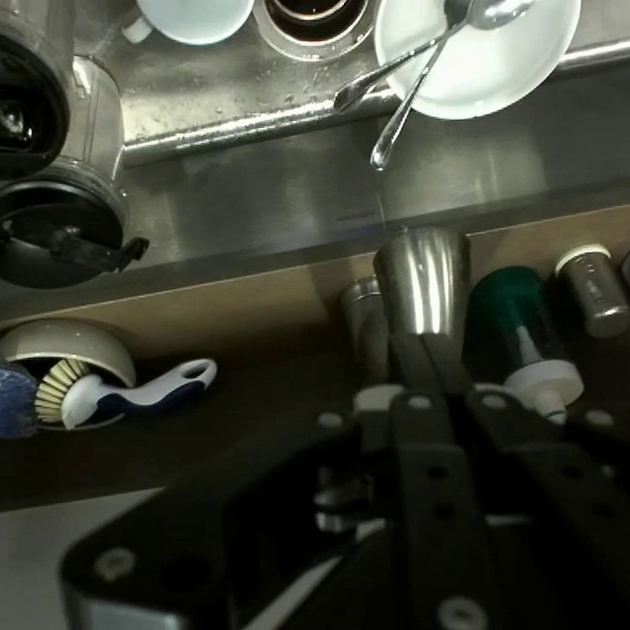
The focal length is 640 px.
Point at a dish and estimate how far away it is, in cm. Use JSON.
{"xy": [476, 84], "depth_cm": 59.6}
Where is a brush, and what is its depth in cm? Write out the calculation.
Pixel: (76, 399)
Edge pixels: (36, 393), (198, 393)
Size in pixels = 198 − 36 = 162 px
Real size ≈ 13.6 cm
Distance = focal length × real size / size in pixels = 640 × 13.6 / 162 = 53.7 cm
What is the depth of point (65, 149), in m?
0.45
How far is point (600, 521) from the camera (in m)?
0.09
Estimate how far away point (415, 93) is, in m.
0.59
